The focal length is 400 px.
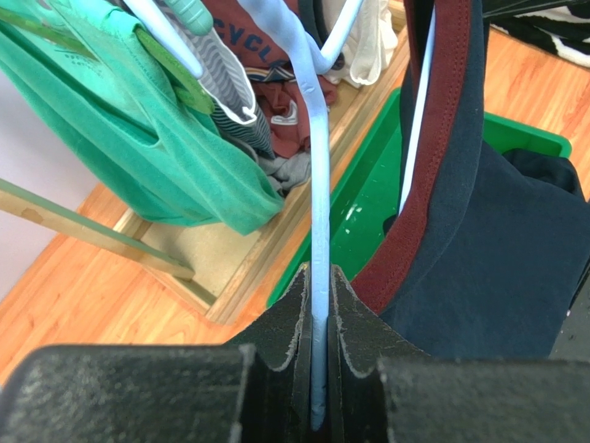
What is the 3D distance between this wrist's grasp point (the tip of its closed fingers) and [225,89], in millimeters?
214

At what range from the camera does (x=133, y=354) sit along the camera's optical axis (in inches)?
1.34

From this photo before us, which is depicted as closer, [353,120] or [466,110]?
[466,110]

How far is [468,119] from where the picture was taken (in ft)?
0.442

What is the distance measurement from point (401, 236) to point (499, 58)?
0.603m

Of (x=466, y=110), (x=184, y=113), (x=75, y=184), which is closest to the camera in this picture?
(x=466, y=110)

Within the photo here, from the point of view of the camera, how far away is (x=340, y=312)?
0.316 feet

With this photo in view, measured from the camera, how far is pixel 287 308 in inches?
3.93

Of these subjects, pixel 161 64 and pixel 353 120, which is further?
pixel 353 120

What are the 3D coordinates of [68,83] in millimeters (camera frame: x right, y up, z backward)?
(-232, 142, -425)

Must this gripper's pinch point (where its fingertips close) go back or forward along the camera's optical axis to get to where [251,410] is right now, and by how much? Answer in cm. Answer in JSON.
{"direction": "back", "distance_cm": 11.6}

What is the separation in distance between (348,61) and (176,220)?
35.4cm

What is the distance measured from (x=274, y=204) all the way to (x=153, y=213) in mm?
283

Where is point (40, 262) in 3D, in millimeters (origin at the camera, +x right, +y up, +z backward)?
(-446, -72, -728)

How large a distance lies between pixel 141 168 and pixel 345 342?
49.0 cm

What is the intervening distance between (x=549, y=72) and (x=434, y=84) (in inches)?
22.81

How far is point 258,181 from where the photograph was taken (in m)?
0.360

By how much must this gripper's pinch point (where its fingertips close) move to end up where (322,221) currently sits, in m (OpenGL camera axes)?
(-0.002, 0.020, 0.028)

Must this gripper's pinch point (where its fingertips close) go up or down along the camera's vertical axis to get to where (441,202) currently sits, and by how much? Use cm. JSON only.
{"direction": "up", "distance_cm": 2.7}

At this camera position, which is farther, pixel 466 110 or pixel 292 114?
pixel 292 114

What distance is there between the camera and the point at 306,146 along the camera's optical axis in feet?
1.871

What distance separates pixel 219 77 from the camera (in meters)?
0.306

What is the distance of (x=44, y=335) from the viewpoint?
0.670 meters

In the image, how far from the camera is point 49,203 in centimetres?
41.9

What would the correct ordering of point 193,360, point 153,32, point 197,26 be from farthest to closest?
point 197,26 > point 153,32 > point 193,360

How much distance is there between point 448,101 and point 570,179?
1.331 ft

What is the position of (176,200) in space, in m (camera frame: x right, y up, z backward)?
(-0.163, 0.029, -0.565)
